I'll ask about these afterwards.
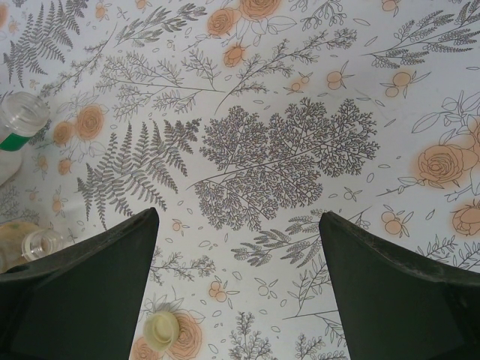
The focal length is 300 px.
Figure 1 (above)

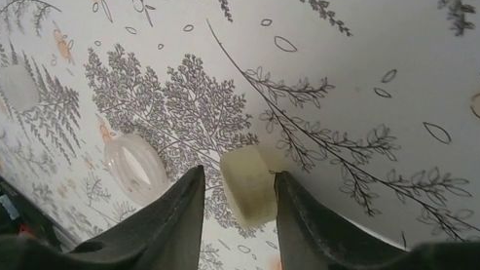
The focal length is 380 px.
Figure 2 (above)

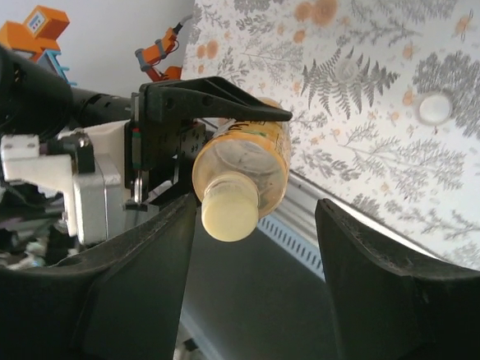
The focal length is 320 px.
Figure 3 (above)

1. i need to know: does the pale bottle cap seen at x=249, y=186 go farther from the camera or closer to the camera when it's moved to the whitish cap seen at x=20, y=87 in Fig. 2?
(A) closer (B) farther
B
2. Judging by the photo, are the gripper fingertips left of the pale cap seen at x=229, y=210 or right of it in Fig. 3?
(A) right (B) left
A
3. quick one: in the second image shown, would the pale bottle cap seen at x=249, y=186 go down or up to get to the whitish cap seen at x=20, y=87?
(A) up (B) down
A
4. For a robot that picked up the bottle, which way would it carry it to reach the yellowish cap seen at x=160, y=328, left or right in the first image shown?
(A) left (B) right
B
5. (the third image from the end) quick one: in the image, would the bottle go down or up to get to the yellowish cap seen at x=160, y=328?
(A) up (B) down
B
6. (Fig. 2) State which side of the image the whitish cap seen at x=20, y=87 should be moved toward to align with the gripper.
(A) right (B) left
A
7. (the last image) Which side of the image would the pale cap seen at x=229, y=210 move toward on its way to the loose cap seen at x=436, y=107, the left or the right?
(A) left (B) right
B
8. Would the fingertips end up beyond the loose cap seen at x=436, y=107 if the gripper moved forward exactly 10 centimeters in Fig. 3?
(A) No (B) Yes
A
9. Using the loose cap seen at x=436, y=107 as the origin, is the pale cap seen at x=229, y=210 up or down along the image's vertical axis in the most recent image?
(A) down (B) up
A
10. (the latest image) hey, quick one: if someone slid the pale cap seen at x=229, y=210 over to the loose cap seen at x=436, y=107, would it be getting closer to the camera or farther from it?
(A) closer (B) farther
B
